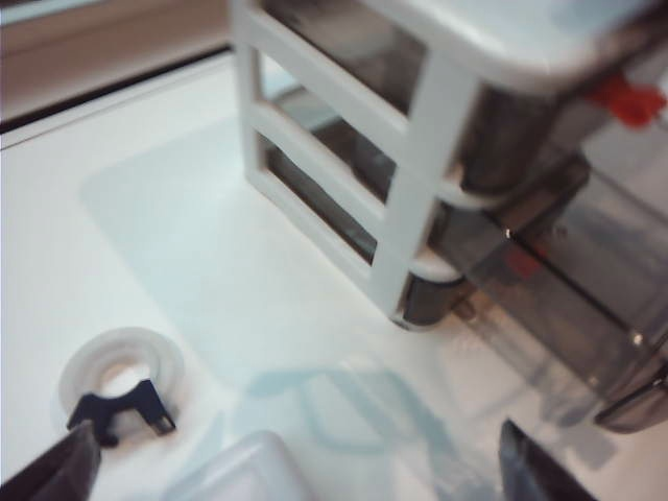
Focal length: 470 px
Compute the depth of the drawer located at column 418, row 189 in camera coordinates. Give it in cm.
18.8
Is the case located at column 245, row 470 more distant from the camera than 40 centimetres? Yes or no?
No
Between the case located at column 245, row 470 and the small black clip located at column 120, row 406, what's the distance? Give it in cm.
6.1
Looking at this photo, is point column 449, row 69 farther from the camera than the small black clip located at column 120, row 406? Yes or no?
No
Find the depth of point column 313, row 80. Give it in cm.
20.3
Which one is closer up, point column 297, row 259 or point column 381, row 451?
point column 381, row 451
Which of these is closer to the viewer: point column 323, row 53 or point column 182, row 139?
point column 323, row 53
Depth to point column 430, row 458, please. Give it in cm.
21.3
